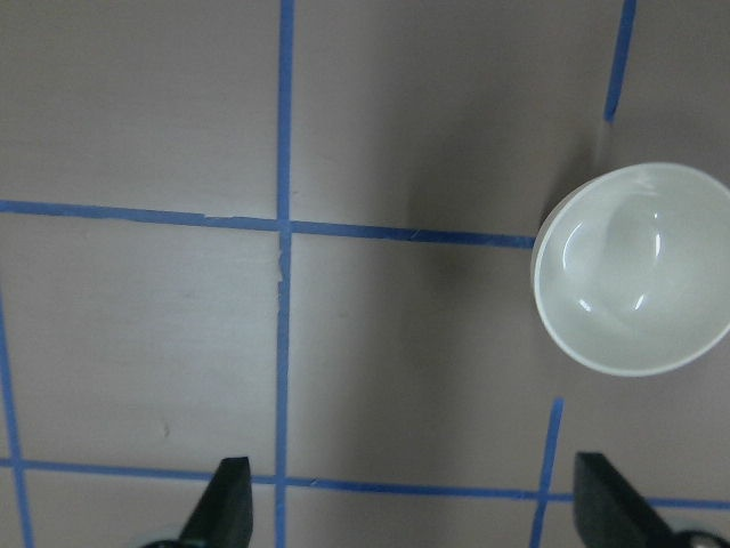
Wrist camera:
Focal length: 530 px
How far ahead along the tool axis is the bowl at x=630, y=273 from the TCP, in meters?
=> 0.273m.
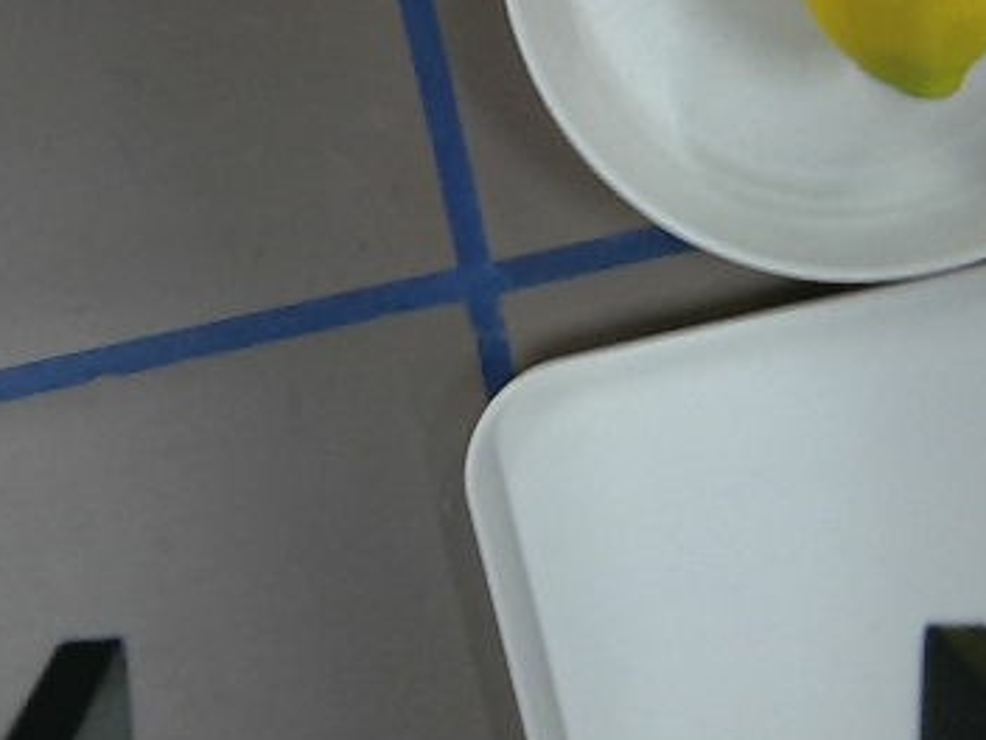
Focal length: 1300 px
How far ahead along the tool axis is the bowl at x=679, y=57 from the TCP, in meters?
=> 0.217m.
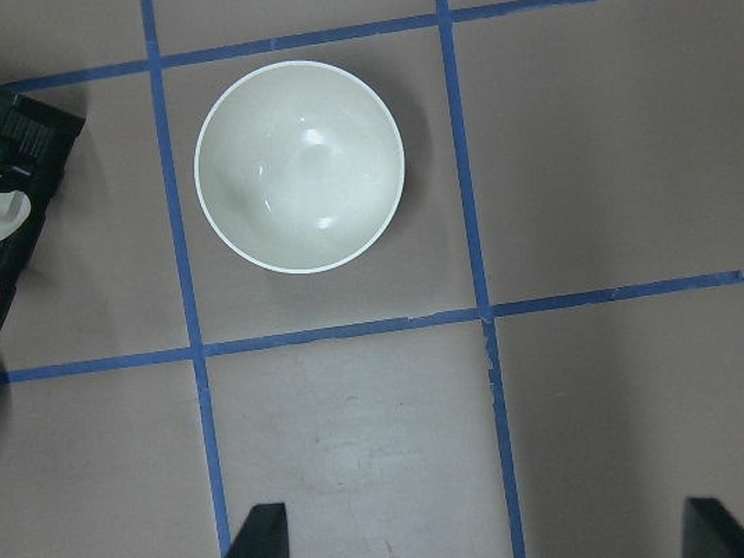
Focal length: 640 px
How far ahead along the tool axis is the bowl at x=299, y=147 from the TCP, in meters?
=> 0.371m.
